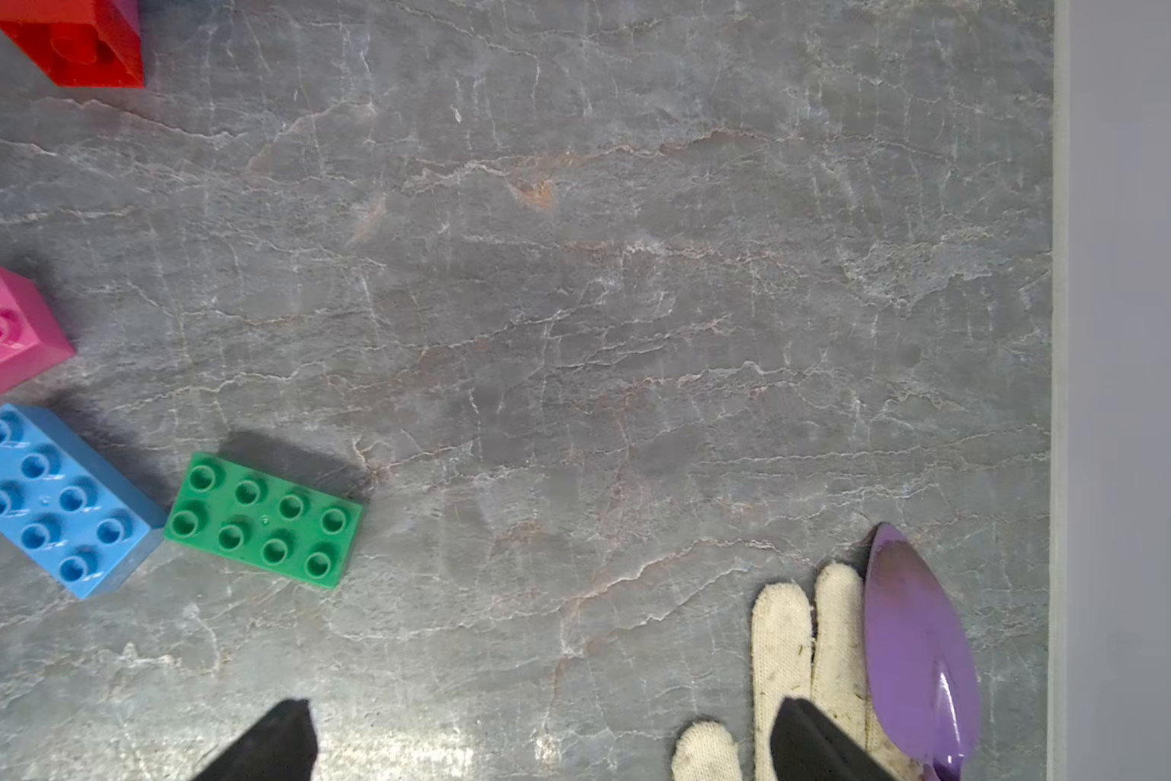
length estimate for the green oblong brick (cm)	6
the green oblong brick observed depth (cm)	19
